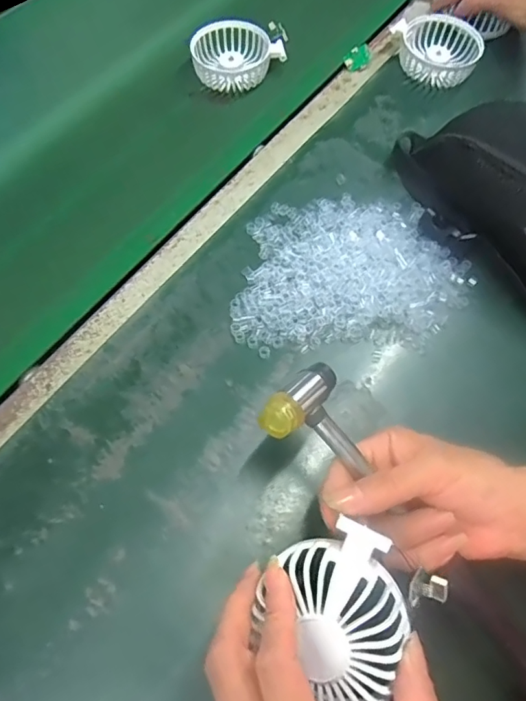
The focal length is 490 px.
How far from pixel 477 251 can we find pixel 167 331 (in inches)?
11.09

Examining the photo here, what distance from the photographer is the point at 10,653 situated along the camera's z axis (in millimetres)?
313

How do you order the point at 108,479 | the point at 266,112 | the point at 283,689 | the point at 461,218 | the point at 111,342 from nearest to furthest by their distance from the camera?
1. the point at 283,689
2. the point at 108,479
3. the point at 111,342
4. the point at 461,218
5. the point at 266,112

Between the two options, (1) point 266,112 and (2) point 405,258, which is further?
(1) point 266,112

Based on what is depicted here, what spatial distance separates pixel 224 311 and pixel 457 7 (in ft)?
1.61

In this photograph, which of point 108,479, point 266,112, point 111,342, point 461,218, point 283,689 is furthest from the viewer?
point 266,112

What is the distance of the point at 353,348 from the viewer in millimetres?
412

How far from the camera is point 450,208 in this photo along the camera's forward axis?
0.46 meters

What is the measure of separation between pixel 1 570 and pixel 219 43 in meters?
0.57

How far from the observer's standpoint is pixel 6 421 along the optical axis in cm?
38.2

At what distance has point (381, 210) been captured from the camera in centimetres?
46.5

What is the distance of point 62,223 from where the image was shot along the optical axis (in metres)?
0.47

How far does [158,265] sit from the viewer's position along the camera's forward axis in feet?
1.47

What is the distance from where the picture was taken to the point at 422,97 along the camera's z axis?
1.841 ft

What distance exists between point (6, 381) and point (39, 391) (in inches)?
1.81

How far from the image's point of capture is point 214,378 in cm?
39.9

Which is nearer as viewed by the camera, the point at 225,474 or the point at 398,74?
the point at 225,474

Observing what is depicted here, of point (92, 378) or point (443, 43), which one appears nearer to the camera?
point (92, 378)

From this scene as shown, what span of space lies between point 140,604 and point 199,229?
0.32 m

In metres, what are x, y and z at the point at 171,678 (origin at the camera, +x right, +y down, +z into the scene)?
(-0.058, 0.209, 0.312)

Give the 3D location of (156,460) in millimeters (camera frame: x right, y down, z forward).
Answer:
(-81, 83, 370)

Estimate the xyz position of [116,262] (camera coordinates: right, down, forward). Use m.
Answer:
(-0.140, -0.085, 0.469)

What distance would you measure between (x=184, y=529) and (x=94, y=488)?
74 mm
